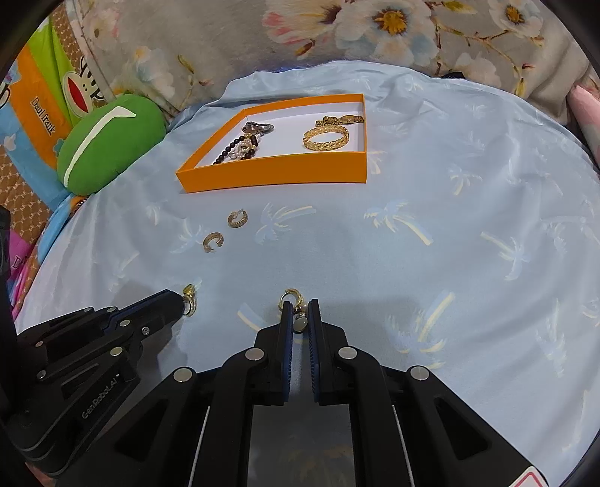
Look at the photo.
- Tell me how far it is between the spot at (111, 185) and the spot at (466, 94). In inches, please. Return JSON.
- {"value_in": 29}
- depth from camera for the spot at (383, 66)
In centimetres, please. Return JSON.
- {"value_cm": 32}
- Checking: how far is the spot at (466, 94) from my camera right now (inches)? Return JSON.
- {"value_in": 10}
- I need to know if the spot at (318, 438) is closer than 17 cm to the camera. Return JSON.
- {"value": true}
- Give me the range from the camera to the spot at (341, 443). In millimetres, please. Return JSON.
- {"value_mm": 79}
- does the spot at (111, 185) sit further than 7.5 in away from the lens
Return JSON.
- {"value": true}
